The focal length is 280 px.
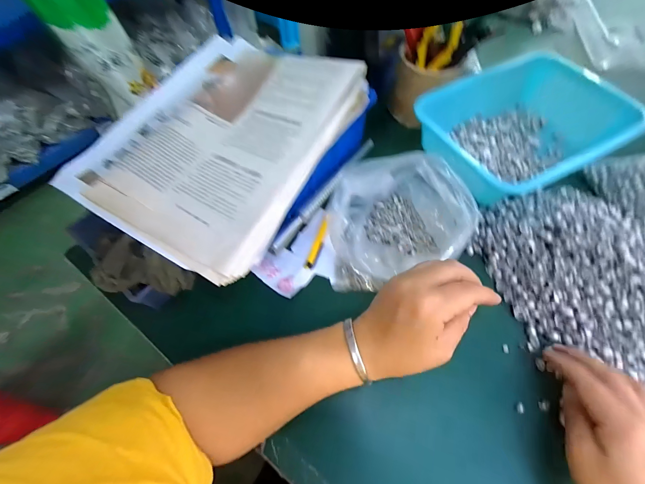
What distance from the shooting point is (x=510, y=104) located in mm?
464

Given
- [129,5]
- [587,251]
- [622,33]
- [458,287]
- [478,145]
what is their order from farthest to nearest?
[129,5] → [622,33] → [478,145] → [587,251] → [458,287]

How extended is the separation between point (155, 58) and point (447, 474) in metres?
1.735

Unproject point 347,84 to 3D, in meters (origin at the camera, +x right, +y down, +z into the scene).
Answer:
(0.027, -0.173, 0.312)

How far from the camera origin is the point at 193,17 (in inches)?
54.99

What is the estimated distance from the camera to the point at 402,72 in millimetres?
424

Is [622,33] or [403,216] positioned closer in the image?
[403,216]

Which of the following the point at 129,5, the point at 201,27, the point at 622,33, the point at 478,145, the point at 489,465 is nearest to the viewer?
the point at 489,465

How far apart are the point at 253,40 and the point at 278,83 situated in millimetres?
1517

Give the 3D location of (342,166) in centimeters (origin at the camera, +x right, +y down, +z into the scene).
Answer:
(3.0, -11.1, 41.8)

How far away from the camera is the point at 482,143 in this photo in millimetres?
437

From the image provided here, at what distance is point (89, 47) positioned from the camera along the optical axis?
94.9 centimetres

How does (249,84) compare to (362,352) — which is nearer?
(362,352)

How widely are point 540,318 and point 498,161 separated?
230 millimetres

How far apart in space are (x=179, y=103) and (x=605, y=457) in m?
0.528

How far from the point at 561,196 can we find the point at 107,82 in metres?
1.397

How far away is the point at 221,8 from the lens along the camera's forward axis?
1.415 metres

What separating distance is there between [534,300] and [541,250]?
0.192ft

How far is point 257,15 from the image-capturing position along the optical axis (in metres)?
1.465

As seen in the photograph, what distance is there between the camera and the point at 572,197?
0.368m

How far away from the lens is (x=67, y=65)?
109.4 cm

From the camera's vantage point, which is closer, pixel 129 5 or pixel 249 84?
pixel 249 84

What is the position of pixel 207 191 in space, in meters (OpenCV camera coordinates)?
(-0.116, -0.051, 0.288)
